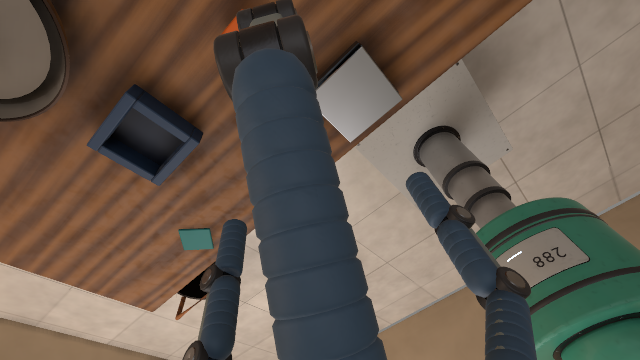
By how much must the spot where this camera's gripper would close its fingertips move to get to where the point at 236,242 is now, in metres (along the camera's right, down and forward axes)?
(-0.046, 0.050, 0.004)

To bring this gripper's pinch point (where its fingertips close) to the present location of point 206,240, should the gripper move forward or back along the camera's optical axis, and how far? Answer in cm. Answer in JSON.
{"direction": "forward", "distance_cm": 52.9}

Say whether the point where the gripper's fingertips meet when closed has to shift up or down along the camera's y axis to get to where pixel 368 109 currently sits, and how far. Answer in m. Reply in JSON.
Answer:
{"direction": "up", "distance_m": 0.111}

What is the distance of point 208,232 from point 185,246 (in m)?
0.074

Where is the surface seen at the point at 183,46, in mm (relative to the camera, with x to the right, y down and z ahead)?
(-212, -207, 460)

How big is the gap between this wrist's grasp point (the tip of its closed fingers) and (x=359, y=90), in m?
0.356

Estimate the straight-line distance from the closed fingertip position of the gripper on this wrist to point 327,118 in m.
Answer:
0.357

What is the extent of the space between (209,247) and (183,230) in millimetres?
78

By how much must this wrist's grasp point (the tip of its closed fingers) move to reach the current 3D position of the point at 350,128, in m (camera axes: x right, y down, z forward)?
(0.060, -0.081, 0.361)

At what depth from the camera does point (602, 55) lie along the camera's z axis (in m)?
1.421

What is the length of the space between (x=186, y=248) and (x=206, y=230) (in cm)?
8.0

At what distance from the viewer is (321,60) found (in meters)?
0.498

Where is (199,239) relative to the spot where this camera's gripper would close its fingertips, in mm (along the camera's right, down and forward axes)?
(-280, 153, 524)

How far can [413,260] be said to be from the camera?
7.250 ft

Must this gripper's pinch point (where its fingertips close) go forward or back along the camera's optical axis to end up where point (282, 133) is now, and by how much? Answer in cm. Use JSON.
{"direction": "back", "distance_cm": 12.9}

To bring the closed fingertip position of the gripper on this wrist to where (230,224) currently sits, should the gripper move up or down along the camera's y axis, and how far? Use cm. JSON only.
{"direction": "down", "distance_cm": 4.1}

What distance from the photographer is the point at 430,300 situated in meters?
2.589

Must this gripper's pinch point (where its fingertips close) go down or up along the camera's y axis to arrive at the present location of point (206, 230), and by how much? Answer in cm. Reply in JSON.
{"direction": "down", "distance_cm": 12.9}

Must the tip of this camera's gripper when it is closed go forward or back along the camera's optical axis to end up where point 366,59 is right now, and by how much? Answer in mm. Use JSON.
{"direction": "forward", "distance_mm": 292}

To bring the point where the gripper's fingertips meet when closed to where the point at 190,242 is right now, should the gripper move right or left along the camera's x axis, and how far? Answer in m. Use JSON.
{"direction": "left", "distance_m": 0.302}
